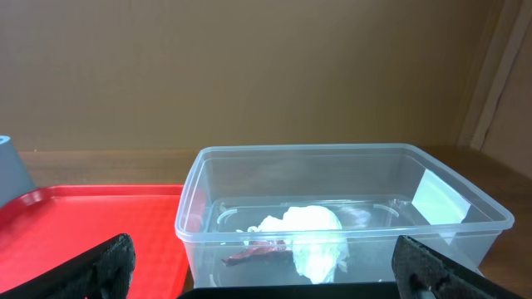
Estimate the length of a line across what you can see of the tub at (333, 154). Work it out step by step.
Actual span ≈ 31.8 cm
Edges: (176, 218), (505, 209)
Span in pixels = √((505 - 176)² + (218 - 209)²) = 329 px
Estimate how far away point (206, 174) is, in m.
0.373
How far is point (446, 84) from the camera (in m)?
0.595
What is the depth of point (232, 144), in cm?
63.4
